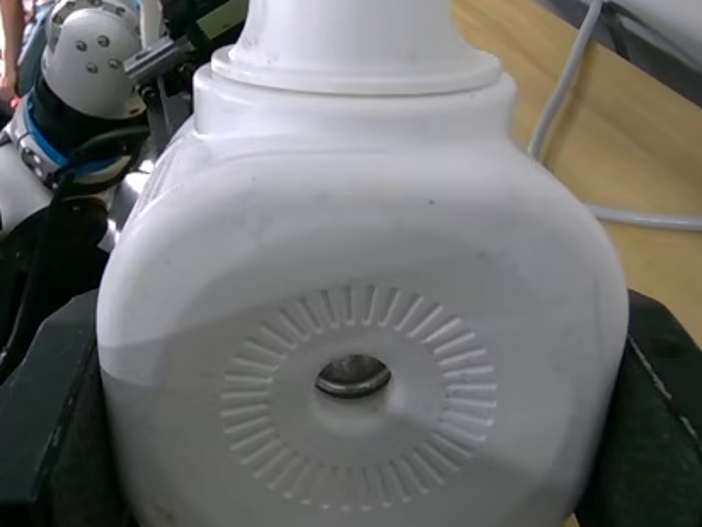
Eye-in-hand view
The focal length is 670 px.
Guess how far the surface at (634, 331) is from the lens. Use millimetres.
~79 millimetres.
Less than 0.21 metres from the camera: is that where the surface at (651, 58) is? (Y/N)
N.
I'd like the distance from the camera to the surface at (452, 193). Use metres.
~0.064 metres.
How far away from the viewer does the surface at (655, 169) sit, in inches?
~14.8 inches.
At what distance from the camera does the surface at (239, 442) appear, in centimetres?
~7.5 centimetres.
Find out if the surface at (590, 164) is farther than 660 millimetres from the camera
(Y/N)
N.
